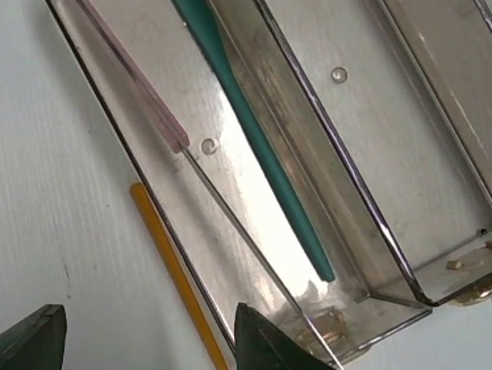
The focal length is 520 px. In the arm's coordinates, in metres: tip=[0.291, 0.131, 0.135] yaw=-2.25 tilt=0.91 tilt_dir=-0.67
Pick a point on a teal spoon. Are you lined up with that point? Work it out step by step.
Teal spoon: at (191, 4)
Spot straight below the gripper: (160, 299)
Error right in the image ≈ 0.016 m
Error up in the image ≈ 0.154 m
Image right, in the arm's axes = (cos(yaw), sin(yaw)) = (cos(-2.25), sin(-2.25)) = (-0.628, -0.778)
Image up, in the arm's axes = (-sin(yaw), cos(yaw)) = (0.778, -0.628)
Move = error right × image right + error up × image up = 0.016 × (-0.628, -0.778) + 0.154 × (0.778, -0.628) = (0.110, -0.109) m
Target = tip + move = (0.291, 0.131) + (0.110, -0.109) = (0.401, 0.022) m
Distance to move = √(0.110² + (-0.109)²) = 0.155 m
Lined up (within 0.02 m)? 0.155 ≥ 0.02, so no
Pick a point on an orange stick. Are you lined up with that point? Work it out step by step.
Orange stick: at (150, 217)
Spot straight below the gripper: (160, 299)
Error right in the image ≈ -0.005 m
Error up in the image ≈ 0.042 m
Image right, in the arm's axes = (cos(yaw), sin(yaw)) = (cos(-2.25), sin(-2.25)) = (-0.628, -0.778)
Image up, in the arm's axes = (-sin(yaw), cos(yaw)) = (0.778, -0.628)
Move = error right × image right + error up × image up = -0.005 × (-0.628, -0.778) + 0.042 × (0.778, -0.628) = (0.036, -0.022) m
Target = tip + move = (0.291, 0.131) + (0.036, -0.022) = (0.327, 0.109) m
Distance to move = √(0.036² + (-0.022)²) = 0.042 m
Lined up (within 0.02 m)? 0.042 ≥ 0.02, so no
